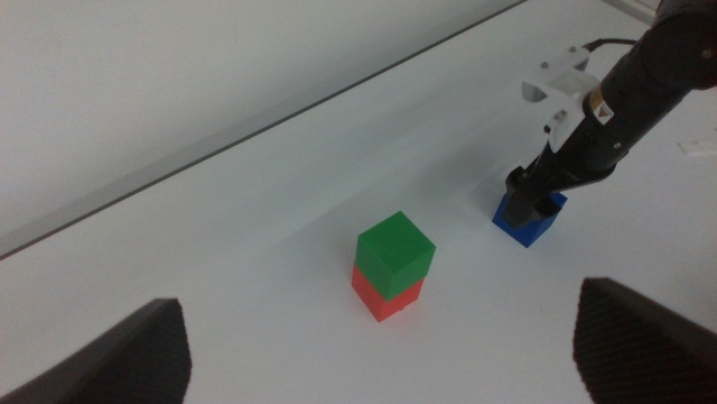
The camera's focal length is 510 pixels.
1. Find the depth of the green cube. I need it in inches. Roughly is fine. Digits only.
17
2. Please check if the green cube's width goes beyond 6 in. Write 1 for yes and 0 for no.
0
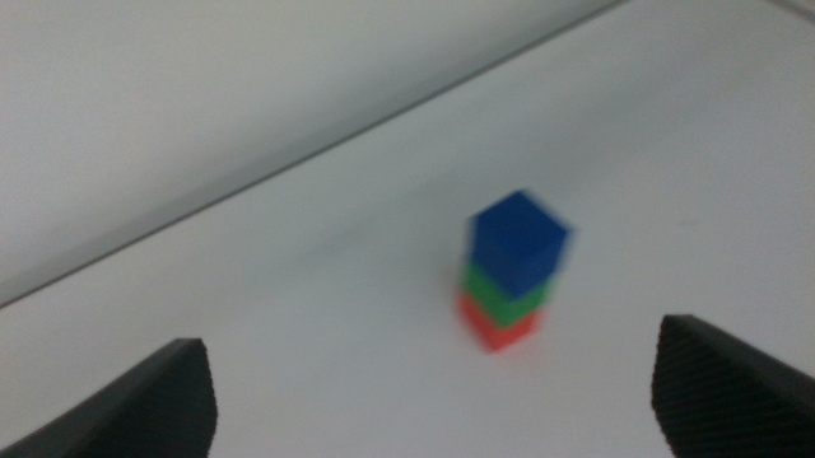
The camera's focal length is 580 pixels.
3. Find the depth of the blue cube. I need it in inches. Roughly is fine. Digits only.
16
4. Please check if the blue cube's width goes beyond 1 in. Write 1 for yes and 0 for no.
1
